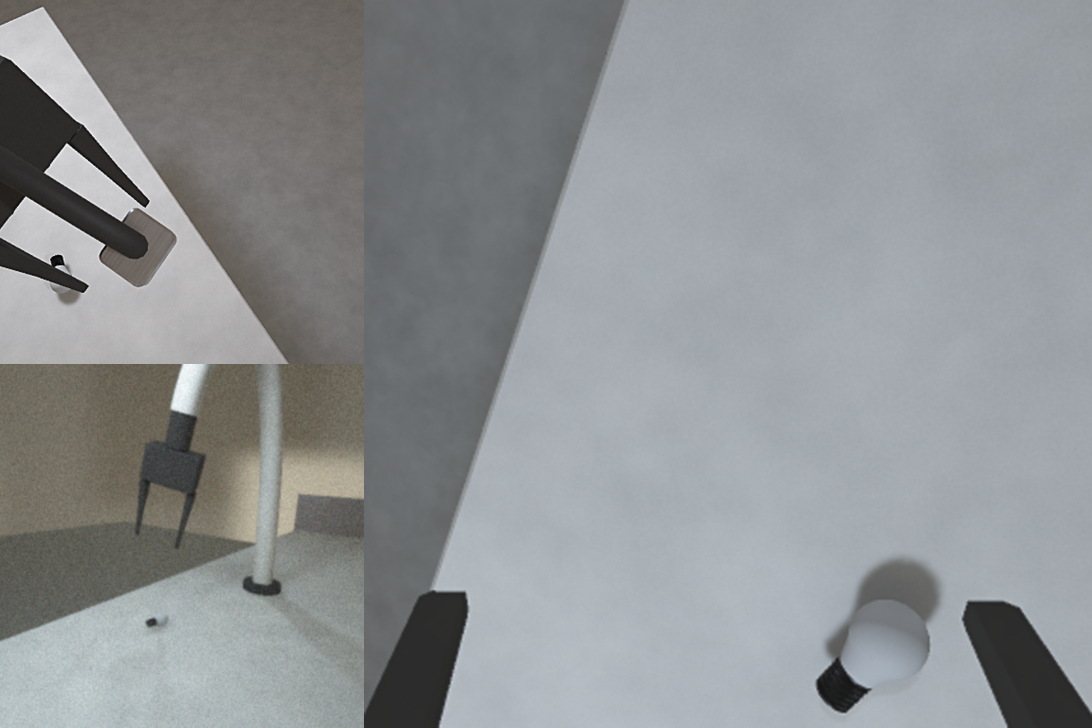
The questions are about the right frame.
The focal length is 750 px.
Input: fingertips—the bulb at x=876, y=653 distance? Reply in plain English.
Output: The distance separating the bulb at x=876, y=653 from the fingertips is 0.139 m.
